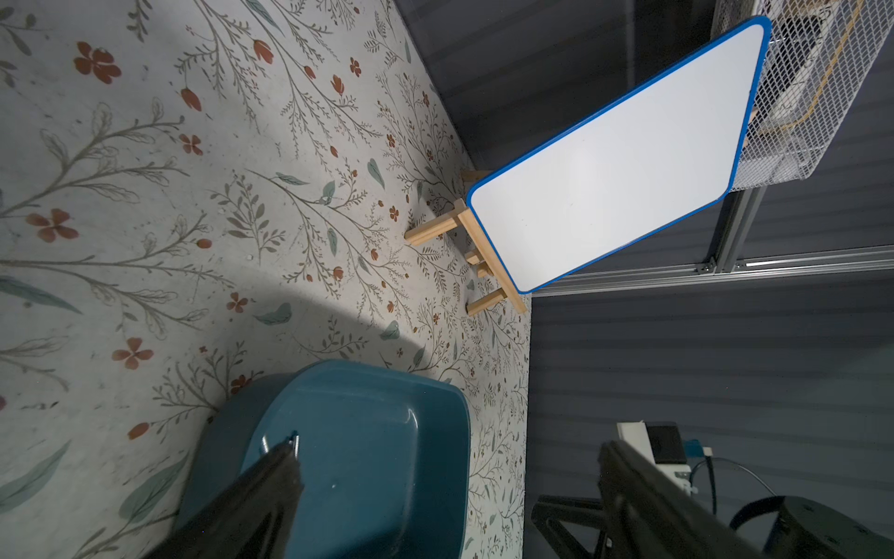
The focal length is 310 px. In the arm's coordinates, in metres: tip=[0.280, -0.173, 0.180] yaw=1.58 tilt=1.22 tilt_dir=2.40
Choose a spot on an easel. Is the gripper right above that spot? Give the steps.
Easel: pixel (457, 218)
Spot straight below the gripper: (246, 431)
Gap right in the picture ≈ 0.198 m
Gap up in the picture ≈ 0.183 m
Picture right, in the arm's axes = (cos(yaw), sin(yaw)) = (cos(1.58), sin(1.58)) = (-0.009, 1.000)
Picture up, in the arm's axes = (-sin(yaw), cos(yaw)) = (-1.000, -0.009)
Move = gap right · picture right + gap up · picture up = 0.198 · (-0.009, 1.000) + 0.183 · (-1.000, -0.009) = (-0.185, 0.196) m
Target = tip + move = (0.280, -0.173) + (-0.185, 0.196) = (0.095, 0.023) m
Distance to move = √((-0.185)² + 0.196²) = 0.270 m
Lined up (within 0.02 m)? 0.270 ≥ 0.02, so no
